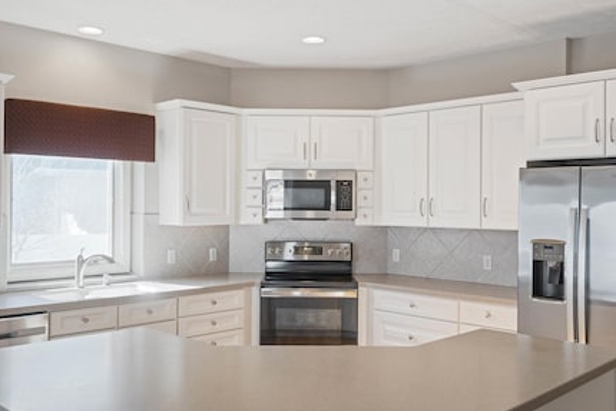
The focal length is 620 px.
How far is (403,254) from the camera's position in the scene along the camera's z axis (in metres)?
5.07

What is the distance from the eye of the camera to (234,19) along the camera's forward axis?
3.73 m

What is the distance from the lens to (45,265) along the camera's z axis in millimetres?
4115

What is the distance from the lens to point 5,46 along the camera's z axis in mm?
3845

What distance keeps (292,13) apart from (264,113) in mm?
1248

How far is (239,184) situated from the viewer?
479cm

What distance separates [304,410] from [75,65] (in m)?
3.41

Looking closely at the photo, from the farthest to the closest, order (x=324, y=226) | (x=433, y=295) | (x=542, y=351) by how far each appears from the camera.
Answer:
(x=324, y=226) > (x=433, y=295) > (x=542, y=351)

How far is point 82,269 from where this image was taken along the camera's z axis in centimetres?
401

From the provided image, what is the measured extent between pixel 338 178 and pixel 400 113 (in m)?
0.67

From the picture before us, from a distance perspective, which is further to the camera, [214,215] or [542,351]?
[214,215]

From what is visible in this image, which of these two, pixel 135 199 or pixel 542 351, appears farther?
pixel 135 199

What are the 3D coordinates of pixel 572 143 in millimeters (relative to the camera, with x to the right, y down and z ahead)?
(1500, -350, 3513)

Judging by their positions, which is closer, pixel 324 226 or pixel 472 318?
pixel 472 318

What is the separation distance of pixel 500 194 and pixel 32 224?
3.06m

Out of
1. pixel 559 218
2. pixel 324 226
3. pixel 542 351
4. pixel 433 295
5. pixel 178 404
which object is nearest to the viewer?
pixel 178 404

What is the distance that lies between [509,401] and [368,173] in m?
3.28

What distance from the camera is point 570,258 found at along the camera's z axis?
333 centimetres

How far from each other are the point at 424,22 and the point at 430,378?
2.59 meters

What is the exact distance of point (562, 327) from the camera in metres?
3.38

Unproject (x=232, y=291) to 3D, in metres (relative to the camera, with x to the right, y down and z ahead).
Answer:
(-0.53, 0.61, 4.45)

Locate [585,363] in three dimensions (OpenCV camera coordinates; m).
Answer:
(0.87, 0.50, 1.97)

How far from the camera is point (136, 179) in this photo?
461 centimetres
